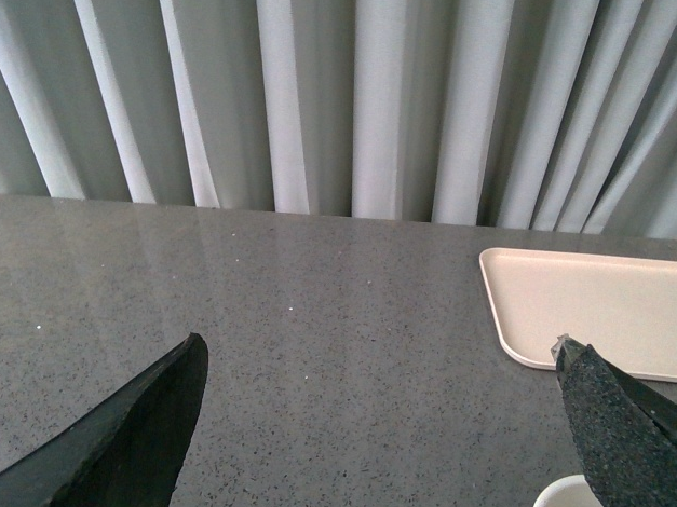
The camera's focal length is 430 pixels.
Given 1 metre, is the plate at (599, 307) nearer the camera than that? Yes.
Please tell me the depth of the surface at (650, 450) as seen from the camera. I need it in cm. 7.2 centimetres.
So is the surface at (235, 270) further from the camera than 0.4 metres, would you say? Yes.
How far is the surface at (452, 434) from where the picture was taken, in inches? 14.0 inches.
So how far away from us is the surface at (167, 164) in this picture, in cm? 73.0 centimetres.
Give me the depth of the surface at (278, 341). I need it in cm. 45.0 centimetres.
